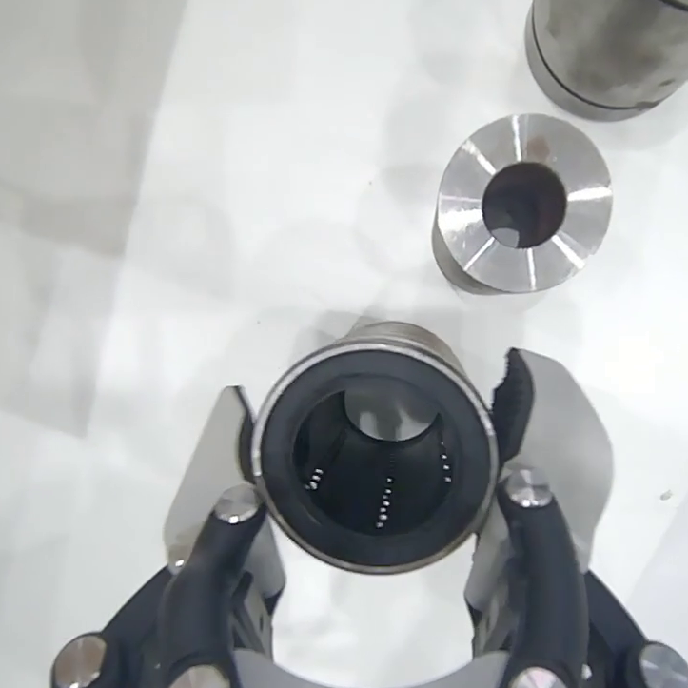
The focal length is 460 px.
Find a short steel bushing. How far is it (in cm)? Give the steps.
Pixel: (523, 204)
Opposite edges: (522, 114), (522, 292)
Size in the image = 292 - 114 = 178 px
Real size: about 3.8 cm
Depth = focal length * real size / size in the image = 460 * 3.8 / 178 = 9.8 cm
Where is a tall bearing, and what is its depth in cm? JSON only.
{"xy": [674, 2], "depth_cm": 7.8}
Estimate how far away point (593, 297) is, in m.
0.144
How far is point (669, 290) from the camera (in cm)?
14.1
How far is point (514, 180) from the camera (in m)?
0.099
